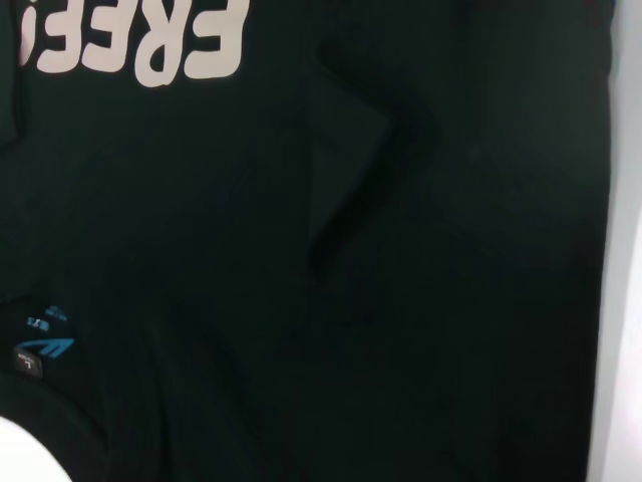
Which is farther out, pixel (123,191) or pixel (531,37)? Answer: Farther: pixel (123,191)
Which is farther out, pixel (83,315) or pixel (458,367)? Answer: Farther: pixel (83,315)
Which is farther out, pixel (587,349) or pixel (332,346)? Answer: Farther: pixel (332,346)
Please report the distance between the lens and pixel (471,417). Answer: That's 20.5 cm.
In three-dimensional space, how far apart are pixel (531,37) and pixel (458,367)? Answer: Best guess: 11.9 cm.
